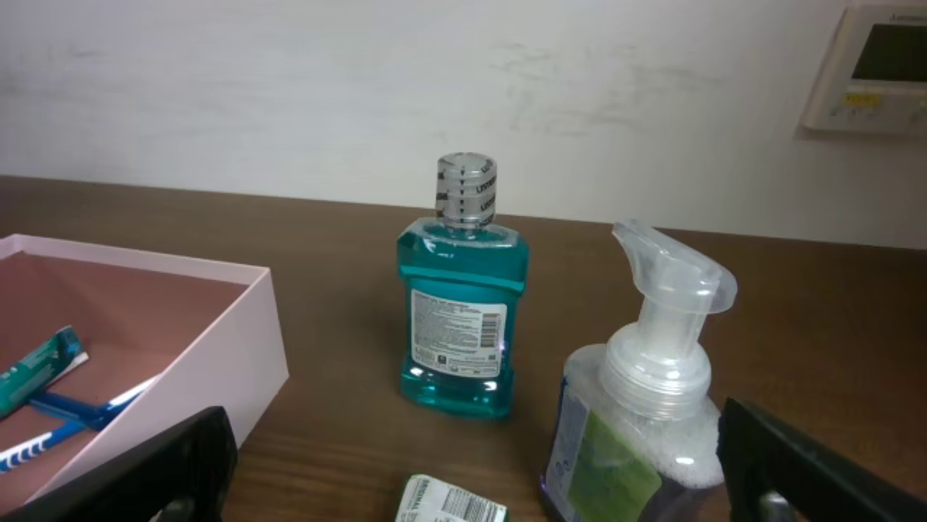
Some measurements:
<question>To get closer to the toothpaste tube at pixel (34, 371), which way should the gripper slide sideways in the camera's view, left or right?</question>
<answer>left</answer>
<question>Dragging a cursor across the photo from the left edge to the right edge, which would it pass first, the toothpaste tube or the teal bottle at pixel (465, 254)?</question>
<answer>the toothpaste tube</answer>
<question>Ranked by vertical place in the image, with rank 1 nearest the top edge, which of the toothpaste tube or the teal bottle at pixel (465, 254) has the lower-numbered rank?</question>
<answer>the teal bottle</answer>
